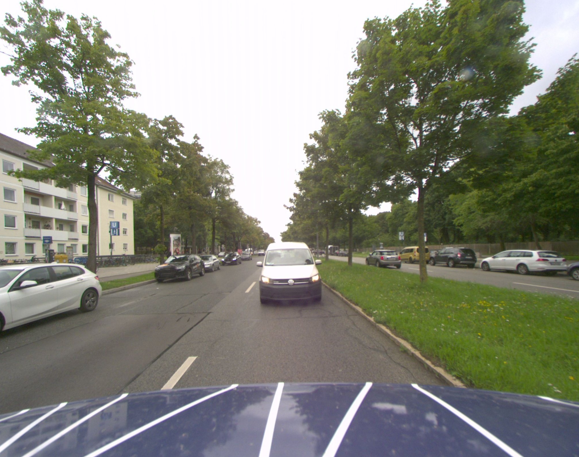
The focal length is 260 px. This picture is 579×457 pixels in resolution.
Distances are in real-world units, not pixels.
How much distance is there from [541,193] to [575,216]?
935 centimetres

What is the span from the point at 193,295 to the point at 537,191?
24796mm

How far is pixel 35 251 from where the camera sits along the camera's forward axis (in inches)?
1186

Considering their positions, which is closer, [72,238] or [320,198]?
[320,198]

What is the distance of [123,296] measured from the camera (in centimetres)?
1013

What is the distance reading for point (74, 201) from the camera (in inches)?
1467

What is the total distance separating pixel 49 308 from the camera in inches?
227

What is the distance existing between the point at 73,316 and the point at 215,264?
13.9m

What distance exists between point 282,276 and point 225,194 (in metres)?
24.2

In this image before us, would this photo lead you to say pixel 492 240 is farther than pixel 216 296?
Yes

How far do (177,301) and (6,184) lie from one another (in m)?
33.1

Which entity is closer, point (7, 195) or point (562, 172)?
point (562, 172)

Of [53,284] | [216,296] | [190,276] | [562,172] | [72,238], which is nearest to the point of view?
[53,284]

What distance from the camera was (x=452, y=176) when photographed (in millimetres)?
7286

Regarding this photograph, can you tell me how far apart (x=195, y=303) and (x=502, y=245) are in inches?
1742

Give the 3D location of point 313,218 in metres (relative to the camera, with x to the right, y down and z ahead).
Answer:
(2.34, -0.91, 25.92)

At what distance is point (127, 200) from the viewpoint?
50521 mm

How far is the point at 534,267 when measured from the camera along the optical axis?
14.6 meters

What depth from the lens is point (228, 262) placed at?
29853mm

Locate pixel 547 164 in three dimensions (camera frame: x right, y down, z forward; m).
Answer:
(18.15, -4.39, 19.46)

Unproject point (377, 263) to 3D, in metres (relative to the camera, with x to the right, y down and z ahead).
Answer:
(6.61, 2.70, 19.68)

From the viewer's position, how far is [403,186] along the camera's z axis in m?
9.50

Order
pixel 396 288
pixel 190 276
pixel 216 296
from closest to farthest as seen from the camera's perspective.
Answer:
pixel 396 288, pixel 216 296, pixel 190 276
